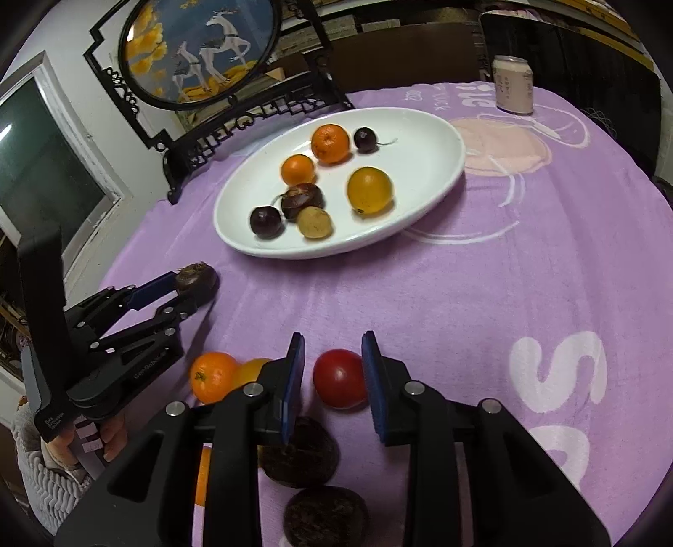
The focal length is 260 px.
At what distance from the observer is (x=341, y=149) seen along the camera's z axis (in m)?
0.253

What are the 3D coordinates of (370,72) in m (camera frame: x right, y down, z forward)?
(0.153, -0.827, 0.816)

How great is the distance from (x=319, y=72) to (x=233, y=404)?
50.0 centimetres

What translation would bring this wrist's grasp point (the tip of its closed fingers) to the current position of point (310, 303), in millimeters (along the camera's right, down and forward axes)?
(-17, -17, 48)

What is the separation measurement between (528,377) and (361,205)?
161 mm

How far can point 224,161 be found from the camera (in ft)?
1.473

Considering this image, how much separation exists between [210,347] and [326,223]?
0.134 m

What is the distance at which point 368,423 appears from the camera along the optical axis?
0.393 feet

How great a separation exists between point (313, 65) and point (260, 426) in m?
0.506

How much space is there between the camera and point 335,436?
12.0cm

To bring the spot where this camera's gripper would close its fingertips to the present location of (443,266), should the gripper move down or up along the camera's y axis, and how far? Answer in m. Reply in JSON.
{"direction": "up", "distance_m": 0.042}

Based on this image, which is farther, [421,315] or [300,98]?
[300,98]

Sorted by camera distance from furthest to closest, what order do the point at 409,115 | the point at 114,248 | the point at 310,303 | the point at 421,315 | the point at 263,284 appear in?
the point at 114,248 → the point at 409,115 → the point at 263,284 → the point at 310,303 → the point at 421,315

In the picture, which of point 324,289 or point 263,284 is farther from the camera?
point 263,284

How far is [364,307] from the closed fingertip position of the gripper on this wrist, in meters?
0.042

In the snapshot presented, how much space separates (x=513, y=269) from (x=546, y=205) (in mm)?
81

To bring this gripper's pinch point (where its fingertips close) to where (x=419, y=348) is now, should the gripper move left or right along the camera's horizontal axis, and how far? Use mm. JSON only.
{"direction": "right", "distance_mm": 48}

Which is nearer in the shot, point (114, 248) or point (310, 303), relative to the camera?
point (310, 303)

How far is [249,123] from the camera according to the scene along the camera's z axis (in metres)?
0.419

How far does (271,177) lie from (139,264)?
10.01 inches

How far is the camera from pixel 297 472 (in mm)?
96

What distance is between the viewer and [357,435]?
0.117m

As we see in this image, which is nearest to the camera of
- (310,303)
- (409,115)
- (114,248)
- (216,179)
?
(310,303)

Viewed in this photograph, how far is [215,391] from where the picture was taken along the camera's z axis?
5.18 inches

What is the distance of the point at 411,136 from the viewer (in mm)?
254

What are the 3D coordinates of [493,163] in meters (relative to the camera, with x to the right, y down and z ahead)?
(0.160, -0.111, 0.204)

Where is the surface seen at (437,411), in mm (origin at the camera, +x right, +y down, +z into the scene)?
(31, 41, 65)
